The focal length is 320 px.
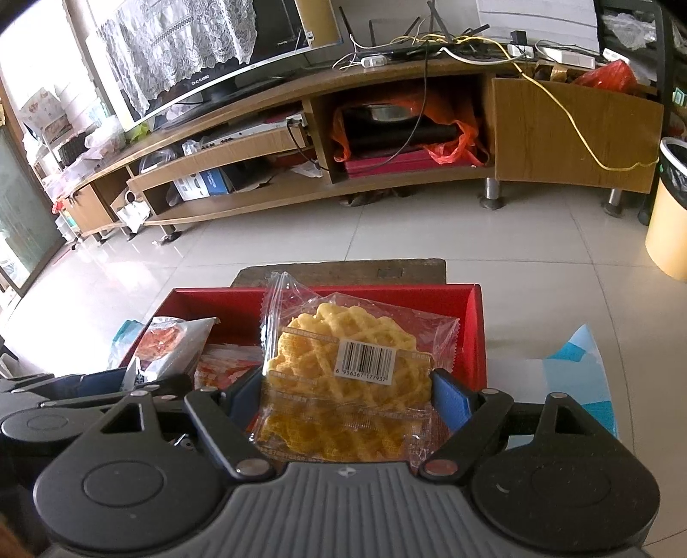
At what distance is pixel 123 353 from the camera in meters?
0.337

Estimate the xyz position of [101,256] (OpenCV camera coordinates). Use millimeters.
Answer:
(-1253, -216, 1281)

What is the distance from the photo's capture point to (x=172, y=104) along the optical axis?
81.9 cm

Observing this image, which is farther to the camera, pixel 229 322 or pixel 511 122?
pixel 511 122

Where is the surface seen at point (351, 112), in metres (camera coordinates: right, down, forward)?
(0.013, -0.446, 0.676)

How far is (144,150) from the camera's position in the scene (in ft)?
2.477

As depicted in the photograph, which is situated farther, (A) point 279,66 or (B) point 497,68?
(A) point 279,66

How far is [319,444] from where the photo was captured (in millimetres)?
117

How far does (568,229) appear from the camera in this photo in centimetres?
64.3

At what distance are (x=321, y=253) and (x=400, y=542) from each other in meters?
0.770

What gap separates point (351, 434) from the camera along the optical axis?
0.389 feet

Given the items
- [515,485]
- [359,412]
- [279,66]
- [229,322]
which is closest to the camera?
[515,485]

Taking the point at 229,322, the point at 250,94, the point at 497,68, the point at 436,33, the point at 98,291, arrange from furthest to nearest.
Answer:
the point at 98,291 → the point at 250,94 → the point at 436,33 → the point at 497,68 → the point at 229,322

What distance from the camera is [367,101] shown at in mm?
643

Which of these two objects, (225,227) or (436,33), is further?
(225,227)

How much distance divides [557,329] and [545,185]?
1.712 feet

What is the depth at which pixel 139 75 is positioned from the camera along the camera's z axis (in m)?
0.723

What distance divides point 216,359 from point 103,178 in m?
1.387

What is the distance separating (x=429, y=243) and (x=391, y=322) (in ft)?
2.035

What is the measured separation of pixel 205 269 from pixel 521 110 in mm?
906

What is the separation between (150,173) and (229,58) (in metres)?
0.430

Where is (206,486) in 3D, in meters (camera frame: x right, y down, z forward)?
(-0.026, 0.034, 0.048)

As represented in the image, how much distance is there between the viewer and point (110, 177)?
1.063 m
